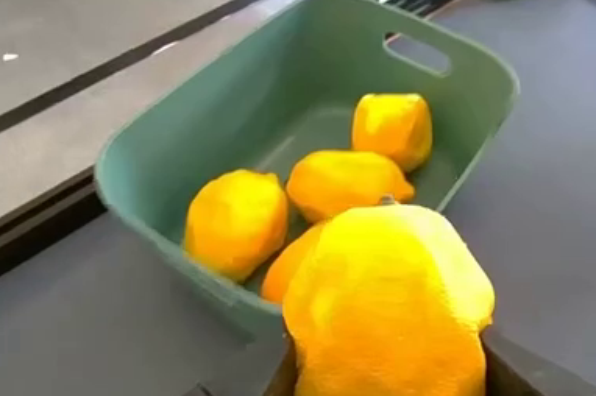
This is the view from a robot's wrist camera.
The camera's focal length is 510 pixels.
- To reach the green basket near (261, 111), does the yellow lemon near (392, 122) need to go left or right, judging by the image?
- left
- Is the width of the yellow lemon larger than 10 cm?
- nope
